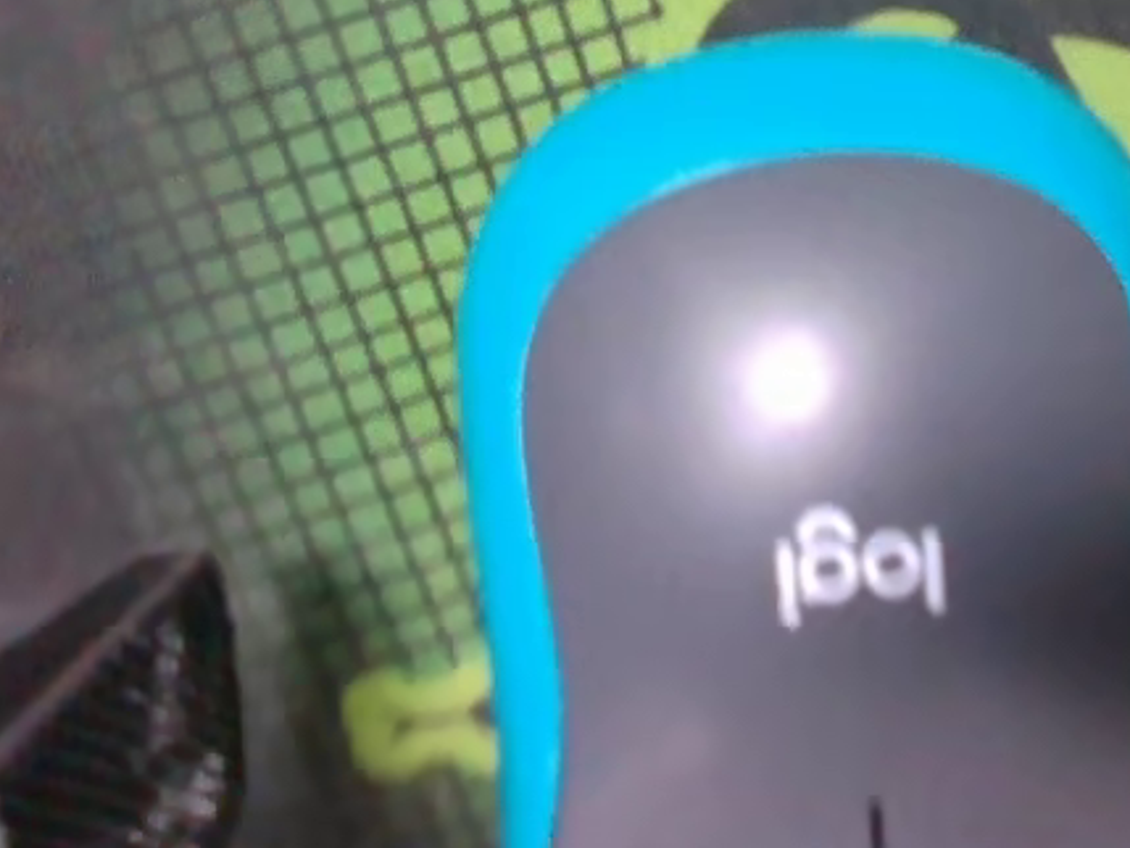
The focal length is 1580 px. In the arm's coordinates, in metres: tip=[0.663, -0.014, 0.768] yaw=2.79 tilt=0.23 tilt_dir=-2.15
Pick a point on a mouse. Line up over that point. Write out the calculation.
Mouse: pixel (828, 385)
Where the gripper would land: (846, 663)
Error right in the image ≈ -0.003 m
Error up in the image ≈ 0.025 m
Image right, in the arm's axes = (cos(yaw), sin(yaw)) = (cos(2.79), sin(2.79)) = (-0.939, 0.344)
Image up, in the arm's axes = (-sin(yaw), cos(yaw)) = (-0.344, -0.939)
Move = error right × image right + error up × image up = -0.003 × (-0.939, 0.344) + 0.025 × (-0.344, -0.939) = (-0.006, -0.025) m
Goal = tip + move = (0.663, -0.014) + (-0.006, -0.025) = (0.657, -0.039) m
Distance to move = √((-0.006)² + (-0.025)²) = 0.026 m
Lined up to begin with (within 0.02 m)? 0.026 ≥ 0.02, so no
